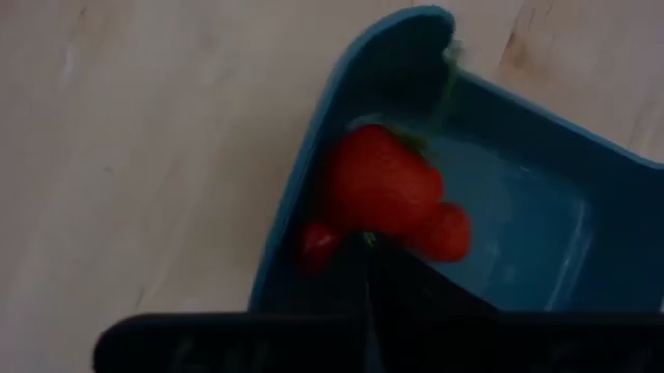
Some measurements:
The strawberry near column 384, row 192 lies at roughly 10.2 centimeters from the camera.
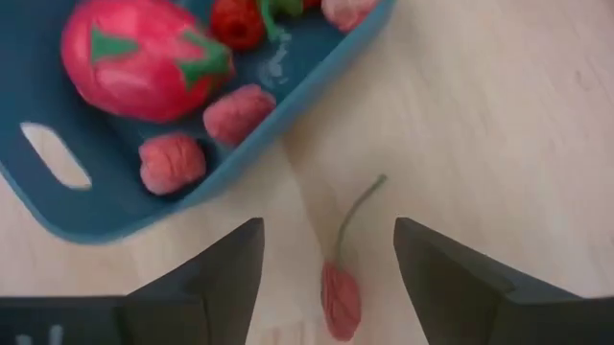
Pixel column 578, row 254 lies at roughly 11.4 centimeters from the camera.
